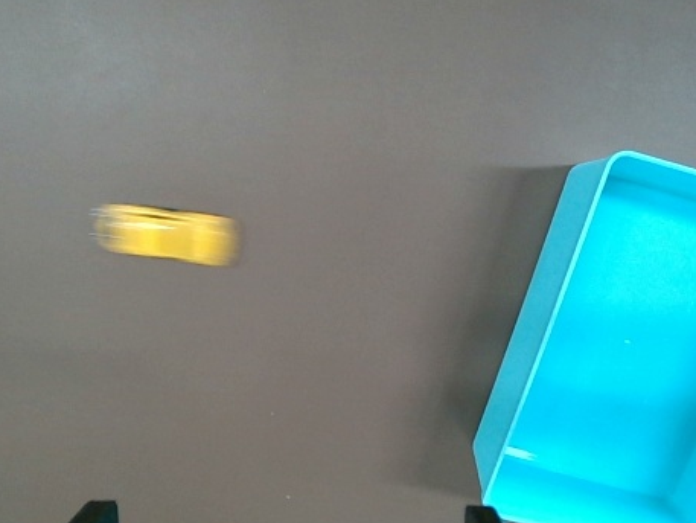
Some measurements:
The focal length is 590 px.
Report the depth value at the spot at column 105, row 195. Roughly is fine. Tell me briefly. That's 22 inches.
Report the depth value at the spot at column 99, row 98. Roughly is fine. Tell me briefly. About 21 inches.
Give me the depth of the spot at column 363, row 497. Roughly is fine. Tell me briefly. Roughly 24 inches from the viewpoint.
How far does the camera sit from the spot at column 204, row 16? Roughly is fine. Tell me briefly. The depth is 21 inches.
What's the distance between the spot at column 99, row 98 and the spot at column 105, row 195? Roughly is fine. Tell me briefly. Around 3 inches, point to point.
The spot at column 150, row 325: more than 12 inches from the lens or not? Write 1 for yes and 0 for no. 1
